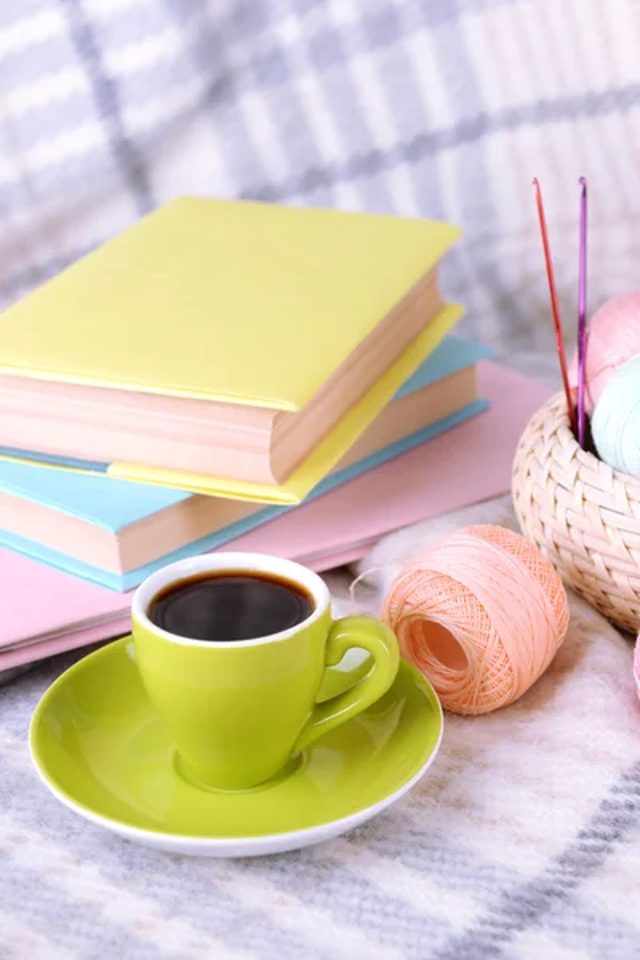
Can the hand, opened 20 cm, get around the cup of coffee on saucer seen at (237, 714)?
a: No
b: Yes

b

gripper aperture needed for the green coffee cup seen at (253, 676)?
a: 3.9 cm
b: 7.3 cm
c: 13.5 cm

b

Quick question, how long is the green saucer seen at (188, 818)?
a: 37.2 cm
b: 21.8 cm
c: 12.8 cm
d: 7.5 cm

c

